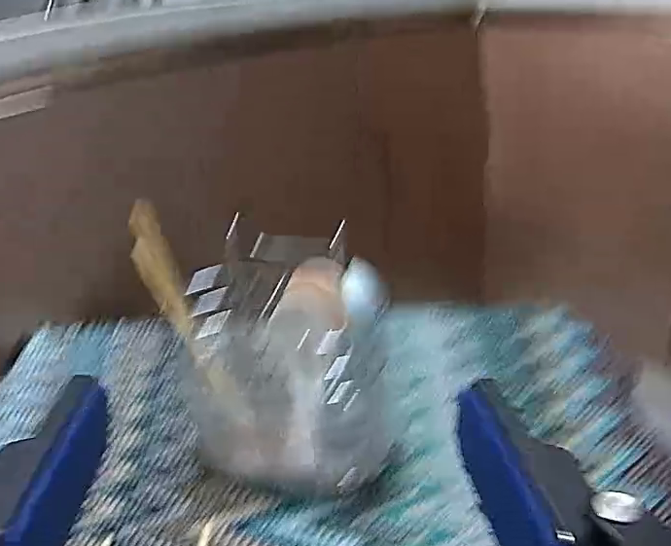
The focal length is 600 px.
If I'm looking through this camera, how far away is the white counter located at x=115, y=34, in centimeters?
I'd estimate 59.3 cm.
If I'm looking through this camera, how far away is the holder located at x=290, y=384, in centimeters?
Around 38.3 cm.
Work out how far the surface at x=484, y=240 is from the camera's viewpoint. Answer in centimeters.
That's 127.5 cm.
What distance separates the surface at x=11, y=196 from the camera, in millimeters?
Around 570 mm.
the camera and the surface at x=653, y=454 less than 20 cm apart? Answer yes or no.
no
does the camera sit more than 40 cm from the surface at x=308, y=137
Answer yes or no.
yes
